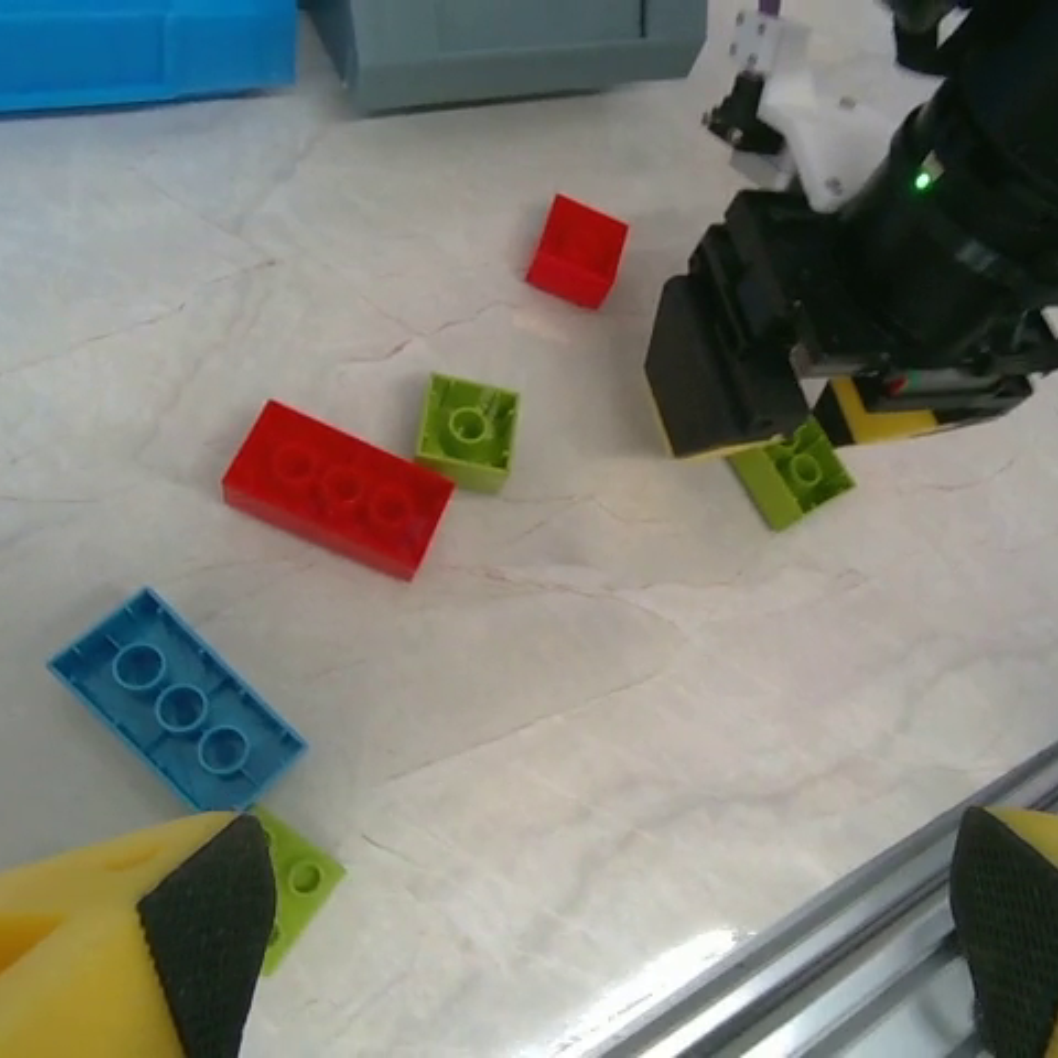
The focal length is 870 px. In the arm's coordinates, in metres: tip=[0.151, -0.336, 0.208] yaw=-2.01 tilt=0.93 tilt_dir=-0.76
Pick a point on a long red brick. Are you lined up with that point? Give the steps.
Long red brick: pixel (336, 488)
Where the gripper would land, going straight down: (361, 892)
Offset right in the image ≈ -0.023 m
Offset up in the image ≈ 0.116 m
Image right, in the arm's axes = (cos(yaw), sin(yaw)) = (cos(-2.01), sin(-2.01)) = (-0.425, -0.905)
Image up, in the arm's axes = (-sin(yaw), cos(yaw)) = (0.905, -0.425)
Move = offset right × image right + offset up × image up = -0.023 × (-0.425, -0.905) + 0.116 × (0.905, -0.425) = (0.115, -0.028) m
Goal = tip + move = (0.151, -0.336) + (0.115, -0.028) = (0.266, -0.364) m
Length of the move = √(0.115² + (-0.028)²) = 0.118 m
Lined up (within 0.02 m)? 0.118 ≥ 0.02, so no
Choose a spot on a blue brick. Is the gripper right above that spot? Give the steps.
Blue brick: pixel (177, 695)
Where the gripper would land, going straight down: (361, 892)
Offset right in the image ≈ -0.056 m
Offset up in the image ≈ 0.050 m
Image right, in the arm's axes = (cos(yaw), sin(yaw)) = (cos(-2.01), sin(-2.01)) = (-0.425, -0.905)
Image up, in the arm's axes = (-sin(yaw), cos(yaw)) = (0.905, -0.425)
Move = offset right × image right + offset up × image up = -0.056 × (-0.425, -0.905) + 0.050 × (0.905, -0.425) = (0.069, 0.029) m
Goal = tip + move = (0.151, -0.336) + (0.069, 0.029) = (0.220, -0.307) m
Length of the move = √(0.069² + 0.029²) = 0.075 m
Lined up (within 0.02 m)? 0.075 ≥ 0.02, so no
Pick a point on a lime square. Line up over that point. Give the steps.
Lime square: pixel (468, 426)
Where the gripper would land, going straight down: (361, 892)
Offset right in the image ≈ 0.018 m
Offset up in the image ≈ 0.148 m
Image right, in the arm's axes = (cos(yaw), sin(yaw)) = (cos(-2.01), sin(-2.01)) = (-0.425, -0.905)
Image up, in the arm's axes = (-sin(yaw), cos(yaw)) = (0.905, -0.425)
Move = offset right × image right + offset up × image up = 0.018 × (-0.425, -0.905) + 0.148 × (0.905, -0.425) = (0.126, -0.079) m
Goal = tip + move = (0.151, -0.336) + (0.126, -0.079) = (0.277, -0.415) m
Length of the move = √(0.126² + (-0.079)²) = 0.149 m
Lined up before the move (within 0.02 m)? 0.149 ≥ 0.02, so no
